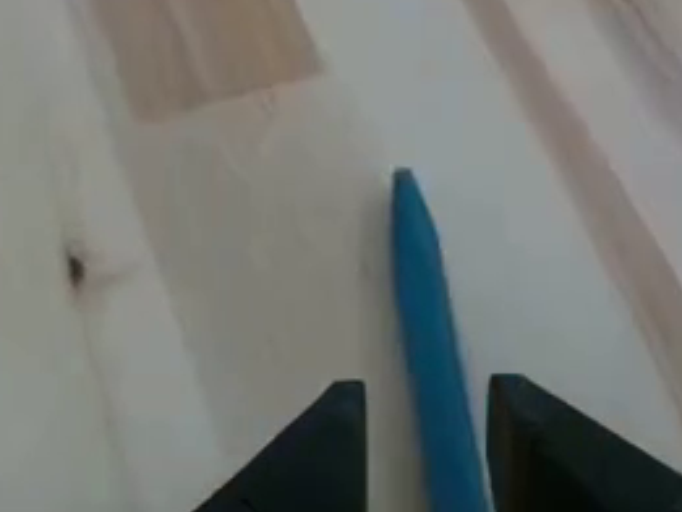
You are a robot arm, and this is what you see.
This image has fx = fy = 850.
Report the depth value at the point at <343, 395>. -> Approx. 10.0 cm
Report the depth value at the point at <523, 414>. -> Approx. 9.1 cm
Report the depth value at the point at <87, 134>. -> Approx. 15.6 cm
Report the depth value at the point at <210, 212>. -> Approx. 15.2 cm
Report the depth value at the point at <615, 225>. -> Approx. 16.0 cm
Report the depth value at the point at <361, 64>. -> Approx. 17.0 cm
